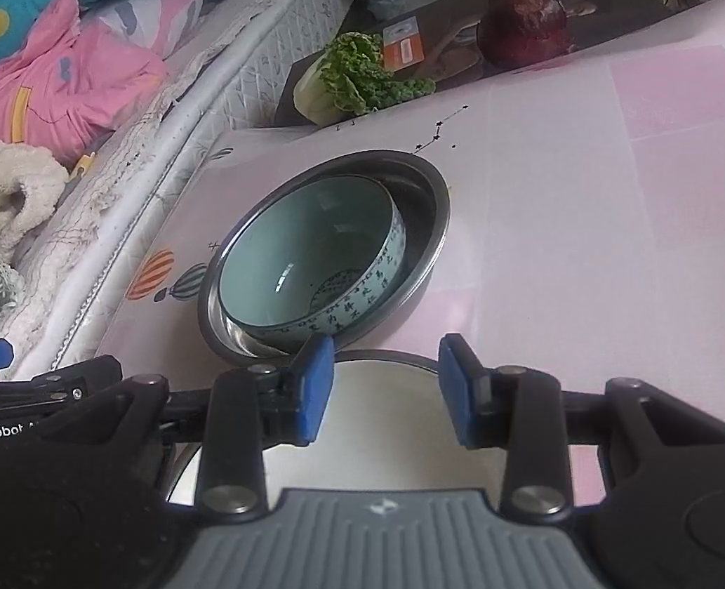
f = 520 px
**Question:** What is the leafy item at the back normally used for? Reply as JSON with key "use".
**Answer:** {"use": "eating as a vegetable"}

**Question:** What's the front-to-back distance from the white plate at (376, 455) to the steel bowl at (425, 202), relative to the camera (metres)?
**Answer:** About 0.059 metres.

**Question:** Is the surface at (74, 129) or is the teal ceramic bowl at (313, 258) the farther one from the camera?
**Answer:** The surface at (74, 129).

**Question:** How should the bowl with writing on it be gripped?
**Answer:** Gently, by the rim

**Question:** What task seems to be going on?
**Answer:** The robot seems to be handling bowls on a table, perhaps stacking or unstacking them.

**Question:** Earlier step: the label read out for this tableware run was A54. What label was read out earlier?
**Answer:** The label read out earlier was A54.

